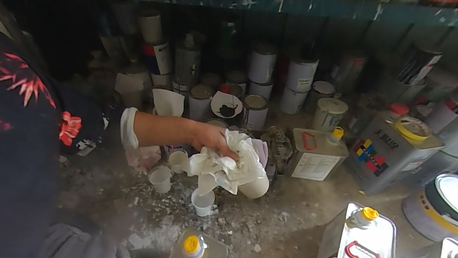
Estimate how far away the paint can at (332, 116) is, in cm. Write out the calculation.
Edges: (334, 98), (325, 131)
Physical size ≈ 14.7 cm
Size in the image = √((334 − 325)² + (131 − 98)²) = 34 px
Focal length ≈ 200 px
Distance from the camera = focal length × physical size / size in the image = 200 × 14.7 / 34 = 86.5 cm
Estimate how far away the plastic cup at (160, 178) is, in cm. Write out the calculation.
Edges: (160, 165), (160, 193)
Physical size ≈ 9.5 cm
Size in the image = 193 − 165 = 28 px
Distance from the camera = focal length × physical size / size in the image = 200 × 9.5 / 28 = 67.9 cm
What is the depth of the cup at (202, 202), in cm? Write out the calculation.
Edges: (197, 188), (197, 215)
Physical size ≈ 8.5 cm
Size in the image = 215 − 188 = 27 px
Distance from the camera = focal length × physical size / size in the image = 200 × 8.5 / 27 = 63.0 cm
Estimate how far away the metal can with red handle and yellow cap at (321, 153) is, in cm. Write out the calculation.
Edges: (292, 155), (348, 155)
Physical size ≈ 20.7 cm
Size in the image = 348 − 292 = 56 px
Distance from the camera = focal length × physical size / size in the image = 200 × 20.7 / 56 = 73.9 cm
